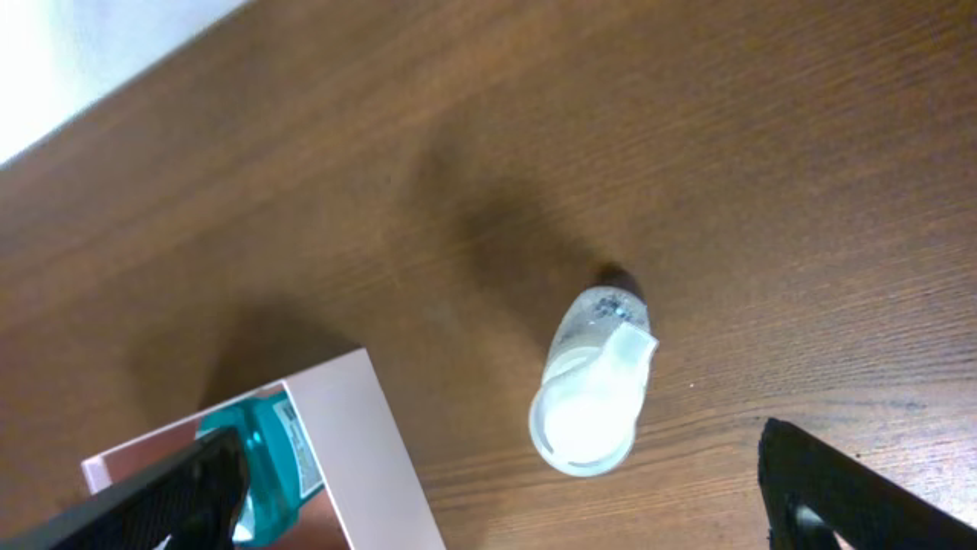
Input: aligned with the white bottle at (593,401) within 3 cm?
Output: No.
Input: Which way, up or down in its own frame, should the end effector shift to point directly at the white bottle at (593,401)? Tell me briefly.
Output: Move down.
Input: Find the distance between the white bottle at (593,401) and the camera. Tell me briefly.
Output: The depth is 16.5 cm.
